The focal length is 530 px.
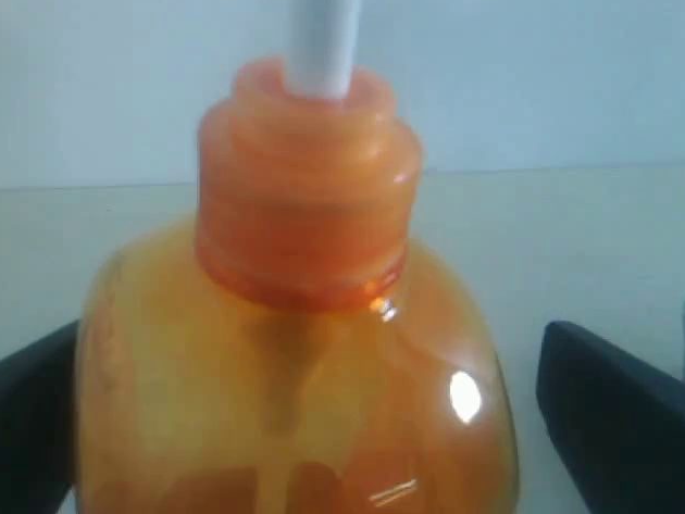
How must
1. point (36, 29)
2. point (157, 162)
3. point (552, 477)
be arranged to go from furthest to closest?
point (157, 162)
point (36, 29)
point (552, 477)

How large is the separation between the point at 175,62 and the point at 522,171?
37.4 cm

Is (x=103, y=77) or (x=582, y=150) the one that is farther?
(x=582, y=150)

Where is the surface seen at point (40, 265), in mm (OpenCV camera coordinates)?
(-235, 6, 420)

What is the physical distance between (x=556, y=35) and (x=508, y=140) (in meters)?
0.109

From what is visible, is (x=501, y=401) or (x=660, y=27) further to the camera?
(x=660, y=27)

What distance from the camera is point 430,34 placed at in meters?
0.467

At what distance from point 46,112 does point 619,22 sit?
0.519 metres

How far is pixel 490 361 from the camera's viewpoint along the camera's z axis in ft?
1.193

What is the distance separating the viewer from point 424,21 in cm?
45.8

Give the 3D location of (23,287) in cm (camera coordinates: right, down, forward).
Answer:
(-23.6, 2.2, 39.9)

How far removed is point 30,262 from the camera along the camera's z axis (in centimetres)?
42.3

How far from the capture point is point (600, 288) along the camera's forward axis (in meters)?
0.435

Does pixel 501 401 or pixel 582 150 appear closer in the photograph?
pixel 501 401

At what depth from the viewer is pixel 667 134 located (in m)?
0.586

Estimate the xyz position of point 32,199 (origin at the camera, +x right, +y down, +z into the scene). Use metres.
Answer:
(-0.285, -0.053, 0.493)

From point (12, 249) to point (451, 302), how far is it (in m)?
0.351

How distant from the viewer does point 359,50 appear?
465 millimetres

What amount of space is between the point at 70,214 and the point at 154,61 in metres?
0.156

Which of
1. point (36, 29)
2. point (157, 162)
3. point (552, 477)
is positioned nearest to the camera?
point (552, 477)

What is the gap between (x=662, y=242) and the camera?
0.491 m

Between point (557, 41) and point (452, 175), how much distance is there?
159 millimetres

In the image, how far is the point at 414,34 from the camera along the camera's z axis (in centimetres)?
46.4
